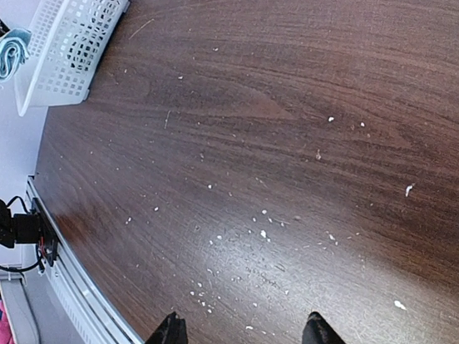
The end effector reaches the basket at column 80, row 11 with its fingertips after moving 0.220 meters to the left, 0.175 meters up and 0.300 meters forward.
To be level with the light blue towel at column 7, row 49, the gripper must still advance 0.266 meters.
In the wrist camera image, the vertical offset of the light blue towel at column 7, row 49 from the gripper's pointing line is 0.141 meters up.
